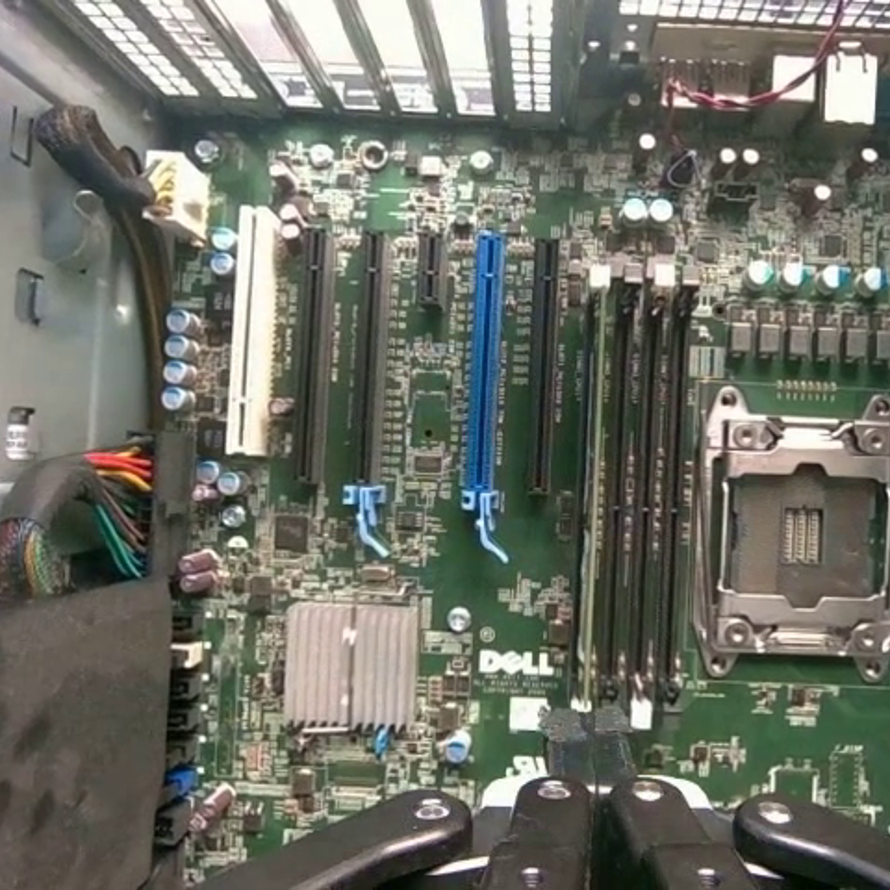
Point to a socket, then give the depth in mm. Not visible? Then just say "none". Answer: (x=801, y=529), 263 mm
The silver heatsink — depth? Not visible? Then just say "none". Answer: 256 mm
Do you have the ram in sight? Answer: yes
